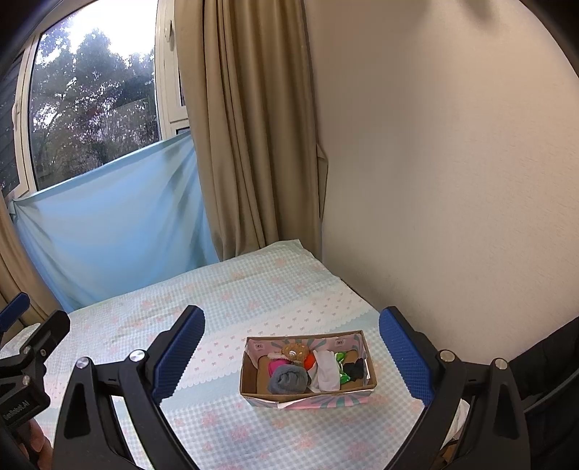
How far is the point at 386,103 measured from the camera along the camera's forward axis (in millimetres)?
595

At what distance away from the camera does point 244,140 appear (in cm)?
86.8

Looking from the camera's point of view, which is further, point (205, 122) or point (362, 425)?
point (205, 122)

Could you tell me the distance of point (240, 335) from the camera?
667 mm

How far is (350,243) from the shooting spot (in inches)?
39.52

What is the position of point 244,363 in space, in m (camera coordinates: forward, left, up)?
(0.493, 0.108, -0.292)

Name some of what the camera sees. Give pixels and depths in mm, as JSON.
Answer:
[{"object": "grey roll", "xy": [288, 380], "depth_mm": 437}, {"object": "wall", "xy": [452, 181], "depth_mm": 482}, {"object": "white cloth", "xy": [328, 372], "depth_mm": 483}, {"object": "bed", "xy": [224, 300], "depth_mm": 804}]

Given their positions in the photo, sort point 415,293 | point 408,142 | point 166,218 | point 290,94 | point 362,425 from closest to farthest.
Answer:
point 362,425, point 408,142, point 415,293, point 290,94, point 166,218

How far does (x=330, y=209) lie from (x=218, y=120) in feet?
2.214

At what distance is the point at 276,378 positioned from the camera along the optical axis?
0.436 meters

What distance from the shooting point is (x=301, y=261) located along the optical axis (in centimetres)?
97.1

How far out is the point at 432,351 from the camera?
7.3cm

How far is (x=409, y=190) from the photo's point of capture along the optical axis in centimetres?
64.3

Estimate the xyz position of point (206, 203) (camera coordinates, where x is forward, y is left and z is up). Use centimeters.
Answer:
(93.3, 36.1, 19.6)

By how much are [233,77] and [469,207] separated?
999mm

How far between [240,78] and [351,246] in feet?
3.104

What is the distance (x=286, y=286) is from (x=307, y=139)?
0.703 m

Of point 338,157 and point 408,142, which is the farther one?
point 338,157
